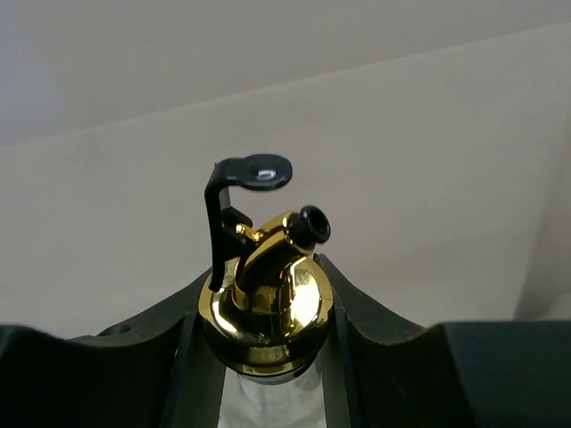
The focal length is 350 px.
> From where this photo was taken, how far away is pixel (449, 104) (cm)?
Its depth is about 37.7 centimetres.
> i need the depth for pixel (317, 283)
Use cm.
Close to 10.8 centimetres.
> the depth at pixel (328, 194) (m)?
It's about 0.424 metres away.
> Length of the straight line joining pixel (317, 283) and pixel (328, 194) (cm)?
It's about 32.2 centimetres.
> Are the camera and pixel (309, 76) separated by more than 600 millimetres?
No.
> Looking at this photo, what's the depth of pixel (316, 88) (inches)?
About 14.4 inches from the camera.
